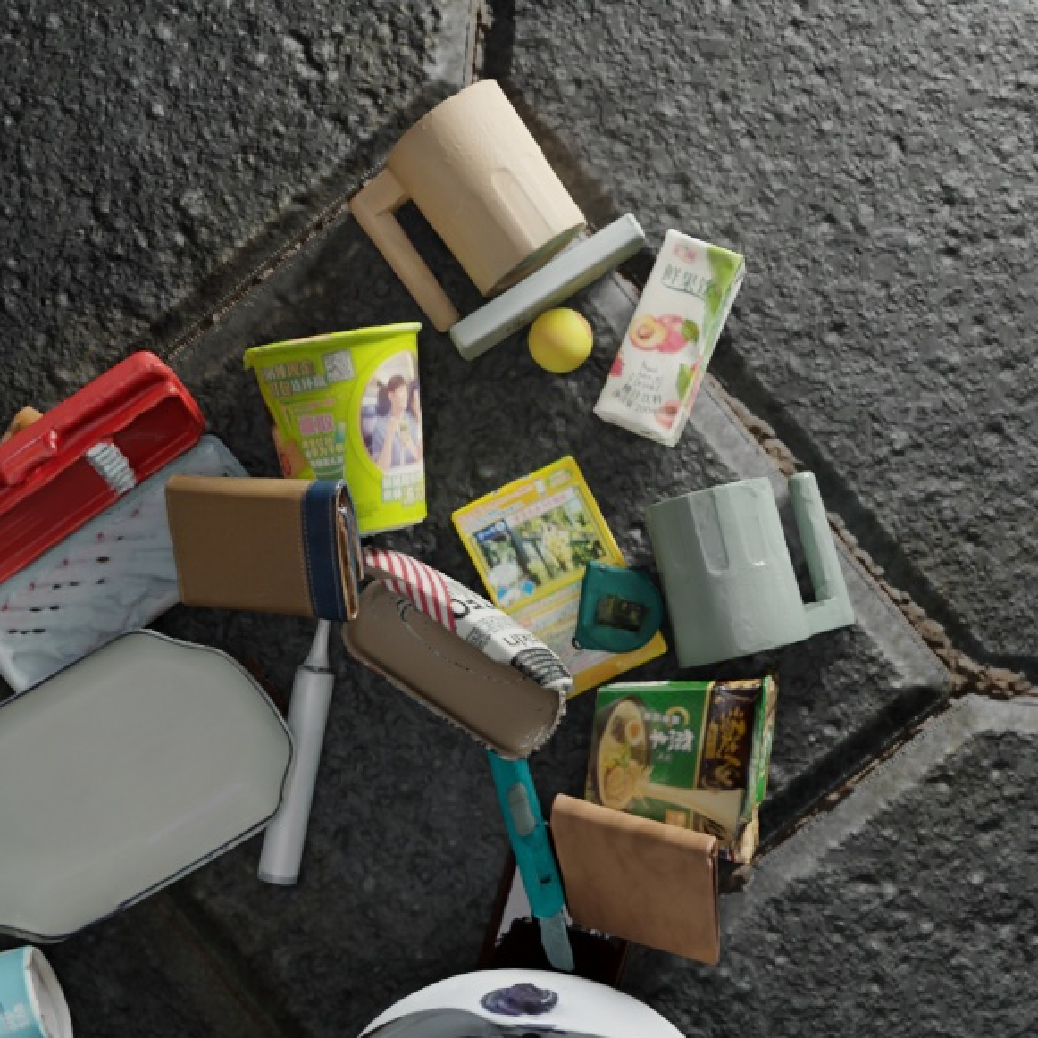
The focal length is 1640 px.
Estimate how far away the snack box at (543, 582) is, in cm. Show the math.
Edge pixels: (507, 482), (606, 683)
True span across the line of sight ≈ 14.2 cm
Apparent span = √((606 − 507)² + (683 − 482)²) = 224 px
Distance from the camera = focal length × true span ÷ apparent span = 1640 × 14.2 ÷ 224 = 104.0 cm
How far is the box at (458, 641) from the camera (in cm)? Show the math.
Edge pixels: (361, 588), (559, 724)
True span across the line of sight ≈ 14.9 cm
Apparent span = √((559 − 361)² + (724 − 588)²) = 240 px
Distance from the camera = focal length × true span ÷ apparent span = 1640 × 14.9 ÷ 240 = 101.8 cm
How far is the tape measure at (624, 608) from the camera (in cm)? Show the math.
Edge pixels: (617, 565), (617, 654)
True span across the line of sight ≈ 5.5 cm
Apparent span = 654 − 565 = 89 px
Distance from the camera = focal length × true span ÷ apparent span = 1640 × 5.5 ÷ 89 = 101.3 cm
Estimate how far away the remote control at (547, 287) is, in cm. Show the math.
Edge pixels: (454, 345), (640, 224)
True span across the line of sight ≈ 13.9 cm
Apparent span = √((640 − 454)² + (345 − 224)²) = 222 px
Distance from the camera = focal length × true span ÷ apparent span = 1640 × 13.9 ÷ 222 = 102.7 cm
